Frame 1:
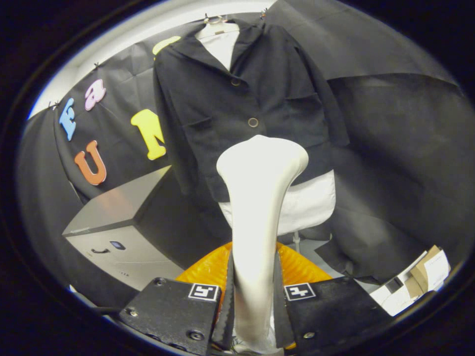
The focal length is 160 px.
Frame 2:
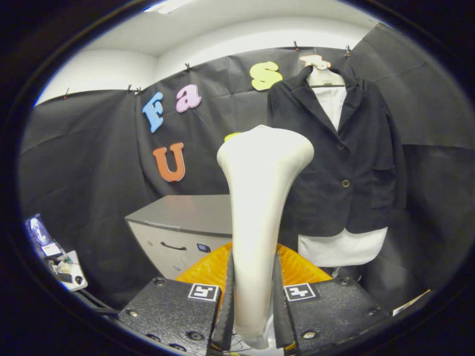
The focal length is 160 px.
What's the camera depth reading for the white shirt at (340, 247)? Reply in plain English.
The distance from the camera to the white shirt at (340, 247) is 16.7 inches.
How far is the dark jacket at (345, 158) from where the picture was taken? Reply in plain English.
In camera coordinates, the dark jacket at (345, 158) has a depth of 15.7 inches.
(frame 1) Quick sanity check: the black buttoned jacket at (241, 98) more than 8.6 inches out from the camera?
yes
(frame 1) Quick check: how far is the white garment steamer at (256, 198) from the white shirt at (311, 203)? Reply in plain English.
The distance separating the white garment steamer at (256, 198) and the white shirt at (311, 203) is roughly 14.3 inches.
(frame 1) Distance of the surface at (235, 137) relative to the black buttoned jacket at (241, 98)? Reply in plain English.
In the real scene, the black buttoned jacket at (241, 98) and the surface at (235, 137) are separated by 4.3 inches, point to point.
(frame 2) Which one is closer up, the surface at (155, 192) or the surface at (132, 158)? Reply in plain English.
Looking at the surface at (155, 192) and the surface at (132, 158), what sits nearer the lens is the surface at (132, 158).
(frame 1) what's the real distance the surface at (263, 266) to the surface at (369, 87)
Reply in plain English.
distance from the surface at (263, 266) to the surface at (369, 87) is roughly 23.0 inches
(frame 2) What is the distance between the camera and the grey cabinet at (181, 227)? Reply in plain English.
From the lens, the grey cabinet at (181, 227) is about 16.9 inches away.
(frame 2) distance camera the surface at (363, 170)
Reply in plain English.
The range from the camera to the surface at (363, 170) is 14.8 inches.
